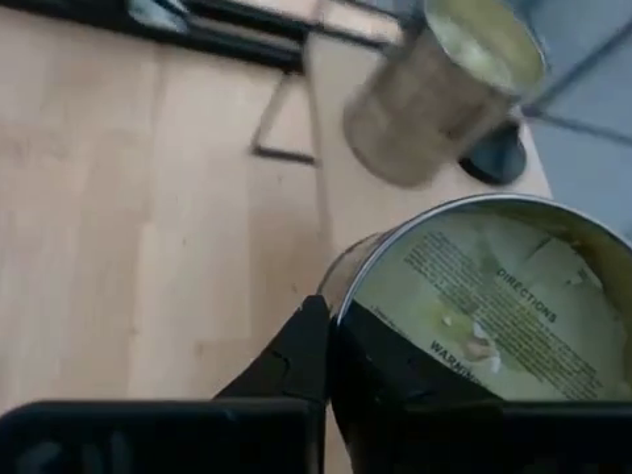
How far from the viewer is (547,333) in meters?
0.133

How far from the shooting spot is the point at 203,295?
346mm

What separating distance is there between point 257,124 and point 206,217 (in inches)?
5.07

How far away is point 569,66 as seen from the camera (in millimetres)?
2687

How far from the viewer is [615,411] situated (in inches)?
1.42

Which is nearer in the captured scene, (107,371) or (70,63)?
(107,371)

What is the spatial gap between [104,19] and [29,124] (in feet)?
0.472

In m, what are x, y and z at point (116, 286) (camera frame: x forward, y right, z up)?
(0.320, -0.156, -0.039)

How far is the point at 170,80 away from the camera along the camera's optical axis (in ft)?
1.395

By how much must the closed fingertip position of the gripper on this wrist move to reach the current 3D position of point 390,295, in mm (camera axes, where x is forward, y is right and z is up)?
(18, 20, 2)

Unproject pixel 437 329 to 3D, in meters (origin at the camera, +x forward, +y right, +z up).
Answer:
(0.130, 0.036, -0.028)

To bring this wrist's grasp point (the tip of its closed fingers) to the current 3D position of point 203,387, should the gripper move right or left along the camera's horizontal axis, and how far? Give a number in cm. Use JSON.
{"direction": "left", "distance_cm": 8.8}

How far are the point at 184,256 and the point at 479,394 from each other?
322 millimetres

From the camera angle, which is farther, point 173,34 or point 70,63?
point 173,34

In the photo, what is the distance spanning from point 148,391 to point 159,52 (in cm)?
33.9

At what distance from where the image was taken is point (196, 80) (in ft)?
1.439

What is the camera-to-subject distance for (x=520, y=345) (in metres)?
0.132

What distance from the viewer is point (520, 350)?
0.433 ft

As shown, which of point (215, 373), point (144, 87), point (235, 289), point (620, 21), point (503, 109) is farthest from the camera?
point (620, 21)

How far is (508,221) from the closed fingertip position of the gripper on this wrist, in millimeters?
65

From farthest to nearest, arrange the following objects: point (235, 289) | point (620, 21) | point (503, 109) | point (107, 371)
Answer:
point (620, 21), point (235, 289), point (107, 371), point (503, 109)

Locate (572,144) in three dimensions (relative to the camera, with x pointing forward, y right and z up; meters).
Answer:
(2.373, 1.362, 0.496)

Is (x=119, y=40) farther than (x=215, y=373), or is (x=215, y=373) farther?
(x=119, y=40)

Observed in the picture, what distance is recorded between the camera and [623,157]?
2.522 meters

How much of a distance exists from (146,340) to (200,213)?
4.72 inches

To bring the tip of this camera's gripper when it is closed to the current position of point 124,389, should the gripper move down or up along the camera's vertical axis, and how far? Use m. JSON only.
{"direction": "down", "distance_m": 0.090}

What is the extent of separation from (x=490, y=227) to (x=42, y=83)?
0.404m
